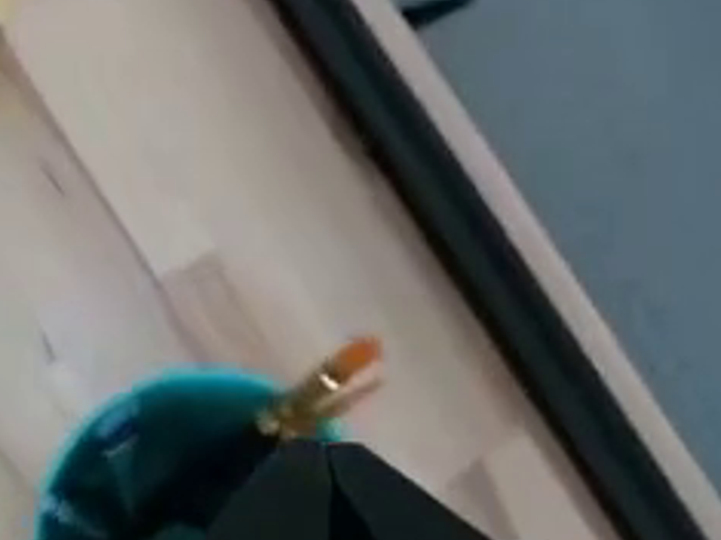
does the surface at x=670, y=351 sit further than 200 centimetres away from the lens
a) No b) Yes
a
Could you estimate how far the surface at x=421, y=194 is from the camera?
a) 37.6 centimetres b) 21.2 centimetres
a
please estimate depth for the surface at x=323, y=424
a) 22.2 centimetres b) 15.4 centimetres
a
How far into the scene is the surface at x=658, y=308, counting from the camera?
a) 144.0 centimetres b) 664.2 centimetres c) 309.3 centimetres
a
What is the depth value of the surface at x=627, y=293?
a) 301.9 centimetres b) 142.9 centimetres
b
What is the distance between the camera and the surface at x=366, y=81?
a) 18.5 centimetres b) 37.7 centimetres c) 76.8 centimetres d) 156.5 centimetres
b
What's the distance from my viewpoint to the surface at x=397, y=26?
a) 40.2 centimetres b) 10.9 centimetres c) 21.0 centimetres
a
